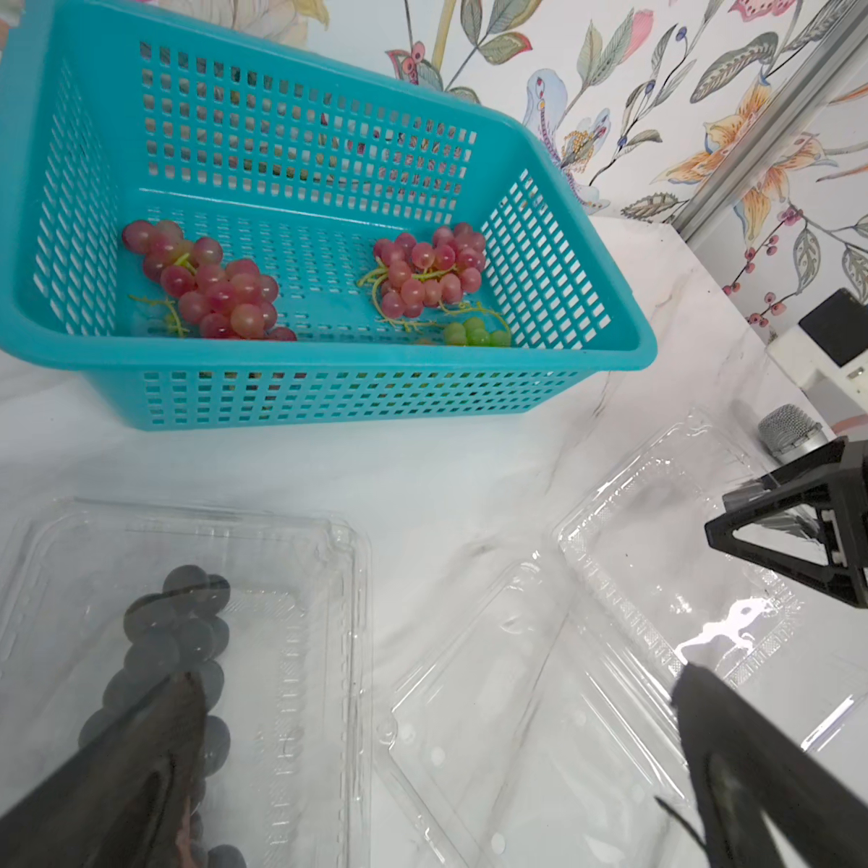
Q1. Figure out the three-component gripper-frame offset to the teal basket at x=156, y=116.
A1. left 19.1 cm, then up 11.3 cm, then forward 31.4 cm

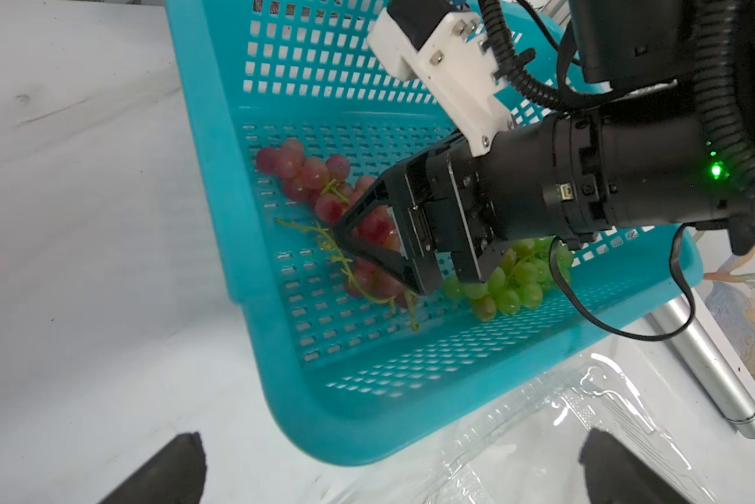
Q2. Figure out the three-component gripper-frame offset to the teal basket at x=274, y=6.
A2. left 7.6 cm, then up 9.7 cm, then forward 21.9 cm

